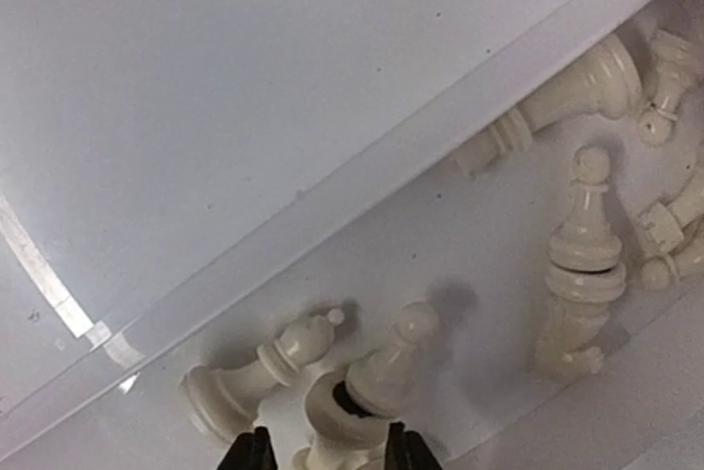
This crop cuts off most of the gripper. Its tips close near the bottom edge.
**Question:** you're the gripper. is the white pawn seen at (221, 400) less than 1.4 cm from your fingertips? (Y/N)
**Answer:** N

